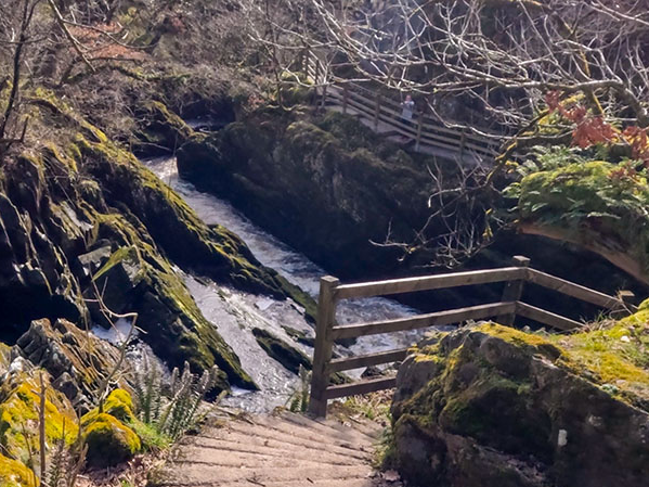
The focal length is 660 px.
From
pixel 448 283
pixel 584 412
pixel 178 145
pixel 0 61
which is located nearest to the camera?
pixel 584 412

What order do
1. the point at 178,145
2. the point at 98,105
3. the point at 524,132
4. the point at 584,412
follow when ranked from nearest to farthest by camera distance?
the point at 584,412
the point at 524,132
the point at 98,105
the point at 178,145

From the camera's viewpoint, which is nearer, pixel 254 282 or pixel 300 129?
pixel 254 282

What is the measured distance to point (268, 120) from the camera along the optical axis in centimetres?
2169

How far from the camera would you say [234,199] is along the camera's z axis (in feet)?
72.2

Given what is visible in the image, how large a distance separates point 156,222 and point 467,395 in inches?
544

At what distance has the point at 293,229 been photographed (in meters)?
20.2

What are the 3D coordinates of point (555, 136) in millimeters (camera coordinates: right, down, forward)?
(3032, -1395, 8970)

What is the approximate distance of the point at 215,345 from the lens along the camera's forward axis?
42.6 ft

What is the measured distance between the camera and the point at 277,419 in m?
6.64

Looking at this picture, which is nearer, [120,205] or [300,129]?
[120,205]

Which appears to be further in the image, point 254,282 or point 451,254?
point 254,282

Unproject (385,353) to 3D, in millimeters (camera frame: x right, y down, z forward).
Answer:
(658, 1195, 7169)

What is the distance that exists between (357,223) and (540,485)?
14.8 meters

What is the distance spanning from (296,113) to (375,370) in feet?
39.4

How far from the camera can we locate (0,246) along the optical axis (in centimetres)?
1186

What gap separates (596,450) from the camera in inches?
130

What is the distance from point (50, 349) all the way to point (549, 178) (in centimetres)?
628

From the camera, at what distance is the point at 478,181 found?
1372cm

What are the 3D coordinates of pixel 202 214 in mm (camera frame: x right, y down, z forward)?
(-3778, -882, 20455)

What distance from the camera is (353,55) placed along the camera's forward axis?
879 centimetres

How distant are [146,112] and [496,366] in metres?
20.5

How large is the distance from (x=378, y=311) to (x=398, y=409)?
1165 centimetres
